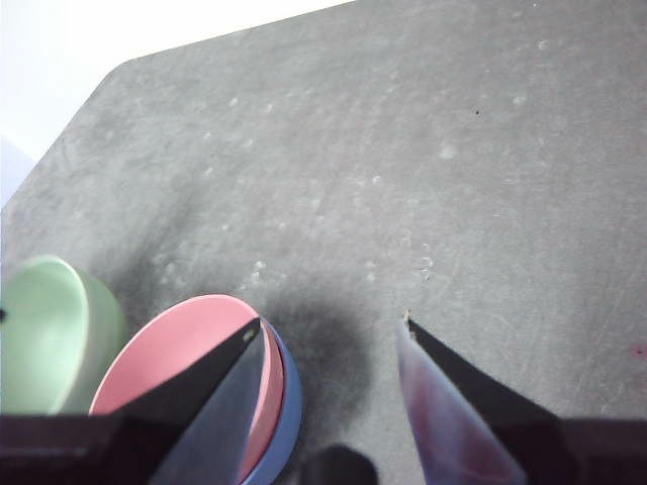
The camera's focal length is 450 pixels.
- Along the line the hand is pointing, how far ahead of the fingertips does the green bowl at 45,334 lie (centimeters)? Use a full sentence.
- Ignoring sideways offset, the green bowl at 45,334 is ahead of the fingertips along the gripper's pointing direction by 27.5 centimeters.
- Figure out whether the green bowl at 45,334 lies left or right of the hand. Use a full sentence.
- With the gripper as reference, the green bowl at 45,334 sits to the left.
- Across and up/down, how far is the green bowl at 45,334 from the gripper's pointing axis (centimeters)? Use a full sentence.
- To center the green bowl at 45,334 on the tool axis, the gripper moves 27.5 centimeters to the left and 17.2 centimeters down.
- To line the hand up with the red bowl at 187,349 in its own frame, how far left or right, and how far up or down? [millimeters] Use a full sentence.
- Aligning the claw with the red bowl at 187,349 in the end effector's frame takes 118 millimeters to the left and 144 millimeters down.
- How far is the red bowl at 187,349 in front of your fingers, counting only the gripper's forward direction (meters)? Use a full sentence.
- To be level with the red bowl at 187,349, the gripper must still advance 0.210 meters.
